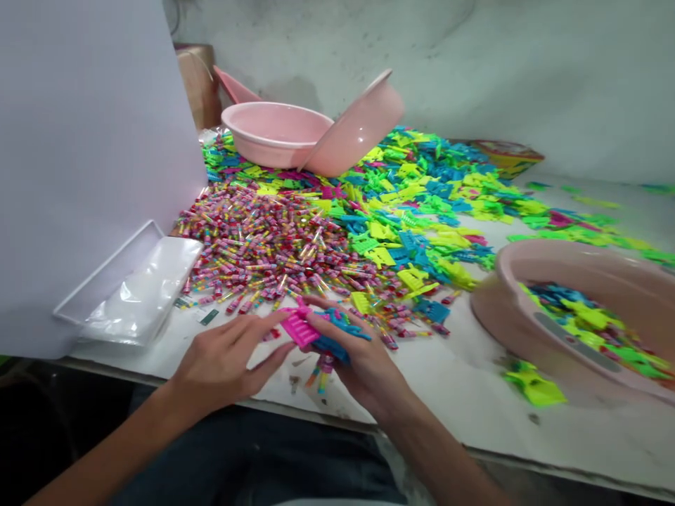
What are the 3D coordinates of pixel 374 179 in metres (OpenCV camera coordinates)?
(0.105, -0.308, 0.769)

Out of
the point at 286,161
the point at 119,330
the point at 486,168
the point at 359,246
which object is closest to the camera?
the point at 119,330

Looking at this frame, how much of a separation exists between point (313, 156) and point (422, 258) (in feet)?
1.292

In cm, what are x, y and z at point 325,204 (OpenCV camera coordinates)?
(-3.1, -15.0, 52.6)

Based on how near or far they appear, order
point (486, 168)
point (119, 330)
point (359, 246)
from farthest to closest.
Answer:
point (486, 168) > point (359, 246) > point (119, 330)

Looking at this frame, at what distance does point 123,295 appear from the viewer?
0.266 metres

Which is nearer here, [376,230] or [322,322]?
[322,322]

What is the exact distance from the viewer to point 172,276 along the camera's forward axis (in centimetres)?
31.9

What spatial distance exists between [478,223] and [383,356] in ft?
2.304

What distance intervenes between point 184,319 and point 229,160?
0.634 meters

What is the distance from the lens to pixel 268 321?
0.207 metres

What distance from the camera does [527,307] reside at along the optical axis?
0.392 m

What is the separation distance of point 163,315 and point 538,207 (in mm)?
1077

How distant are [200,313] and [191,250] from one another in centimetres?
16.0

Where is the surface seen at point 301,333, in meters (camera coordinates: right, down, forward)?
(-0.040, 0.116, 0.242)

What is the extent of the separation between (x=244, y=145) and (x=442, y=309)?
717 millimetres

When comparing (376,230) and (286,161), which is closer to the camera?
(376,230)

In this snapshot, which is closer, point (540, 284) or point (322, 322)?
point (322, 322)

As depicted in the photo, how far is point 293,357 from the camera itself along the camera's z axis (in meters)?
0.331

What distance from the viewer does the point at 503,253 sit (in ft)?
1.571

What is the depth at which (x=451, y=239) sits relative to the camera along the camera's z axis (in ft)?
2.259

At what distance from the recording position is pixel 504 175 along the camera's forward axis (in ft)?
3.598

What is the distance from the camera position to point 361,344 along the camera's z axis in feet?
0.797
